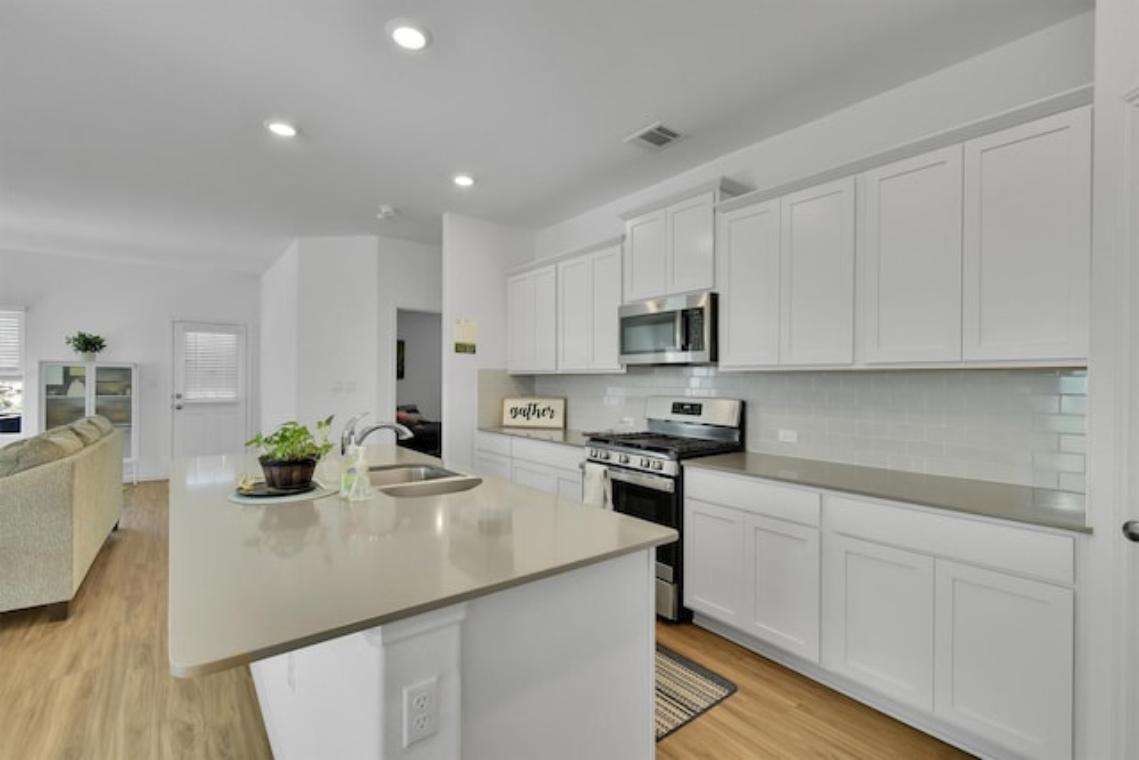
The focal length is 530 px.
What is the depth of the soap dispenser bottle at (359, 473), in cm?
181.2
